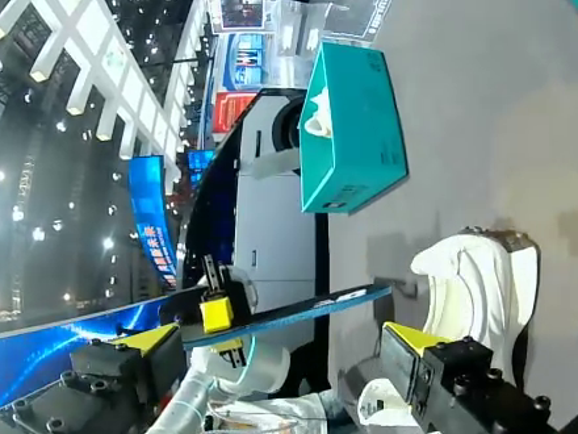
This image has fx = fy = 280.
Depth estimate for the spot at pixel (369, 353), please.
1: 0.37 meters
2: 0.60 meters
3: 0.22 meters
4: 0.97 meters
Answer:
2
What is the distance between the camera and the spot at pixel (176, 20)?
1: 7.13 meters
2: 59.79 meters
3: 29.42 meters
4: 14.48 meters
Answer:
1
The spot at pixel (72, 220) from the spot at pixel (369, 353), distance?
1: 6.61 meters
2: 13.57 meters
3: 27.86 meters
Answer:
1
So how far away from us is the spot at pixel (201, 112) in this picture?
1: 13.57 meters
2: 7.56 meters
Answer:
2
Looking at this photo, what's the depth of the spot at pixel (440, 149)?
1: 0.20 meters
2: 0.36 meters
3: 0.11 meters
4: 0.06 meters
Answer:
2
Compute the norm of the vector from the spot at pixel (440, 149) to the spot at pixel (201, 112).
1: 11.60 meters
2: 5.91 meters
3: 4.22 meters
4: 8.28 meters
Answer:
4
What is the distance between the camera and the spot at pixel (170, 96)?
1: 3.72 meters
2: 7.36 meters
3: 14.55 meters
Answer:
2
